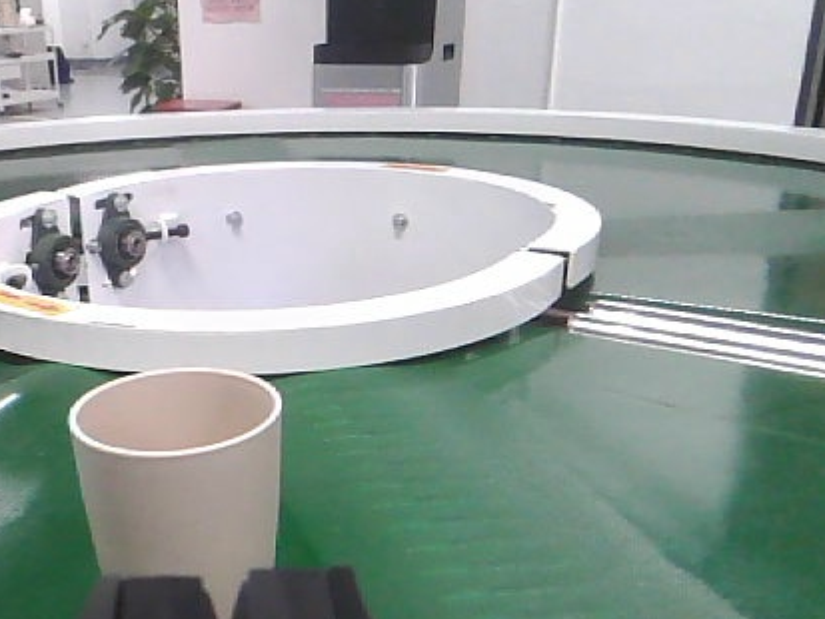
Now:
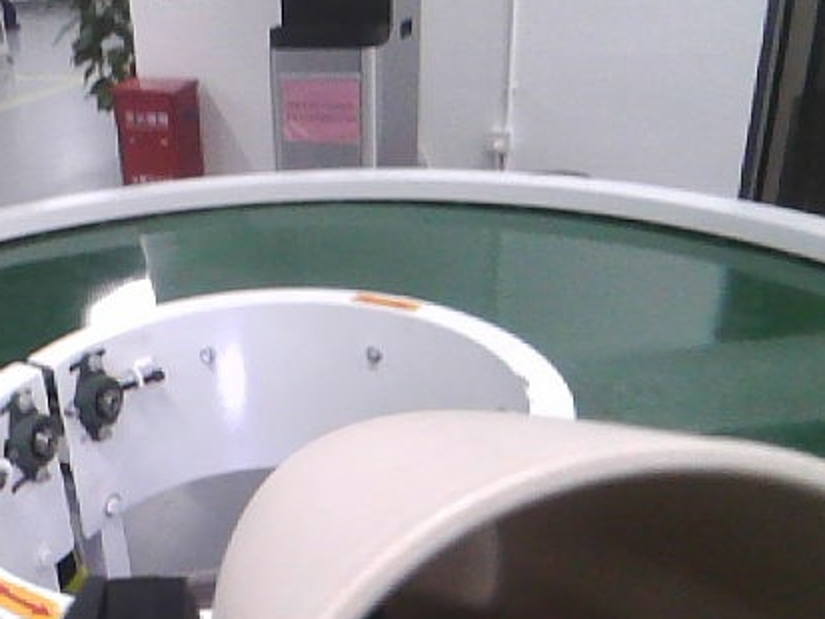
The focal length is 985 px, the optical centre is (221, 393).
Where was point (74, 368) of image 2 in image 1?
[100, 205]
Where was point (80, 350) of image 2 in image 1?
[107, 190]
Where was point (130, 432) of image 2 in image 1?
[151, 286]
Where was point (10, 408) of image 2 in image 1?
[33, 222]
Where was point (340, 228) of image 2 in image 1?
[373, 148]
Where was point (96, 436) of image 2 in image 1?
[117, 281]
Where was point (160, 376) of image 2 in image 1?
[185, 231]
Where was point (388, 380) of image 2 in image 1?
[414, 247]
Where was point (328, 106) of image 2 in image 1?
hidden
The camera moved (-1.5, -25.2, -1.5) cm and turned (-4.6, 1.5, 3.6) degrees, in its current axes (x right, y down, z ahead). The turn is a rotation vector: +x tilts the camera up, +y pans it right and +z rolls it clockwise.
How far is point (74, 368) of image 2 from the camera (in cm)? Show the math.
In image 1: (100, 205)
Lens distortion: small
Corrected for the turn = (100, 205) rotated by (4.6, -1.5, -3.6) degrees = (57, 130)
Parallax in y = 130 − 368 = -238 px
Pixels from centre = 130 − 393 = -263 px
Depth = (focal length × move down − pixels from centre × move ahead) ÷ parallax = (985 × (-25.2) − (-263) × (-1.5)) ÷ (-238) = (-24822 − 394.5) ÷ (-238) = -25216.5 ÷ (-238) = 106.0 cm
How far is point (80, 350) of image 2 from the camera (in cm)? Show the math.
In image 1: (107, 190)
Lens distortion: small
Corrected for the turn = (107, 190) rotated by (4.6, -1.5, -3.6) degrees = (63, 114)
Parallax in y = 114 − 350 = -236 px
Pixels from centre = 114 − 393 = -279 px
Depth = (focal length × move down − pixels from centre × move ahead) ÷ parallax = (985 × (-25.2) − (-279) × (-1.5)) ÷ (-236) = (-24822 − 418.5) ÷ (-236) = -25240.5 ÷ (-236) = 107.0 cm
